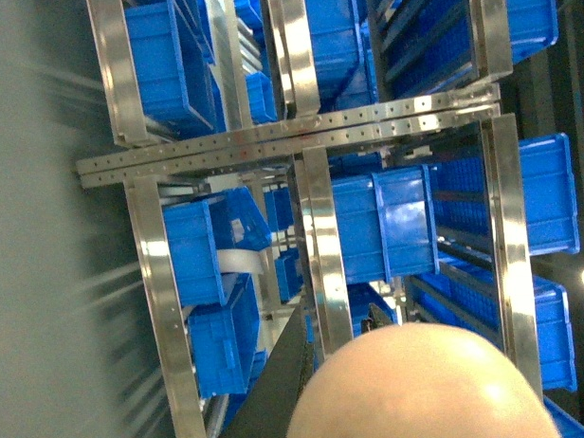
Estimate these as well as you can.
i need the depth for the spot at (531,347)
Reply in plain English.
I'd estimate 1188 mm.
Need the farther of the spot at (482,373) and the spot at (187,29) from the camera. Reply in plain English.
I'd go with the spot at (187,29).
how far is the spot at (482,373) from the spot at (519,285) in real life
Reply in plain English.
Just about 1318 mm.
